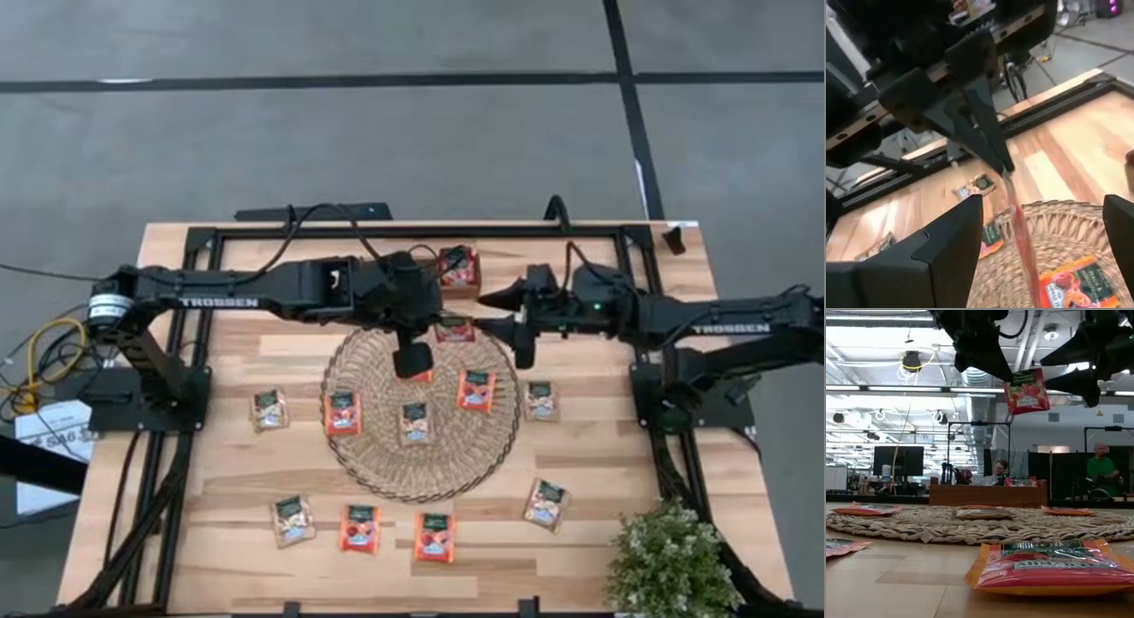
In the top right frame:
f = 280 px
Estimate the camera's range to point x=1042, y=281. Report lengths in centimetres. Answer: 31.2 centimetres
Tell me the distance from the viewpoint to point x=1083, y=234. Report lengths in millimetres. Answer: 343 millimetres
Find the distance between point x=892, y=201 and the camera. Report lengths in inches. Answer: 25.3 inches
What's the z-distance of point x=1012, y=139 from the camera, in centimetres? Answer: 63.7 centimetres
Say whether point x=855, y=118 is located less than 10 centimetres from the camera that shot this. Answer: No
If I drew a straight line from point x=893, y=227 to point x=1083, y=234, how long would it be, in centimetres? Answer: 36.9 centimetres
